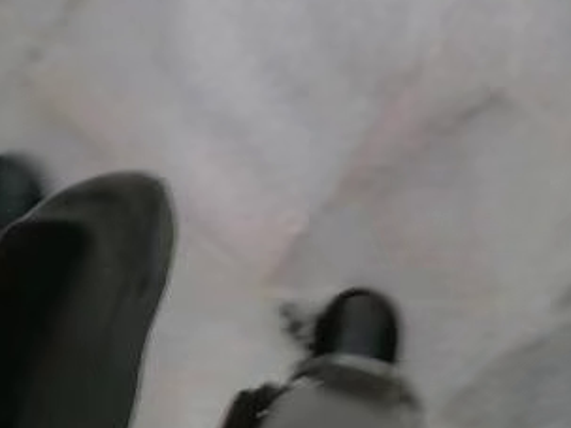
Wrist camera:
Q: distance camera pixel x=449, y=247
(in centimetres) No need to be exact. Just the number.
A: 63
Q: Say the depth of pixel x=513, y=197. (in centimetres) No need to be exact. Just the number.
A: 62
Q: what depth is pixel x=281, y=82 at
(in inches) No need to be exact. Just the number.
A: 25
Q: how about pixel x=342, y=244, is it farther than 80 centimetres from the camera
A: no
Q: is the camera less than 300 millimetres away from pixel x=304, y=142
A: no
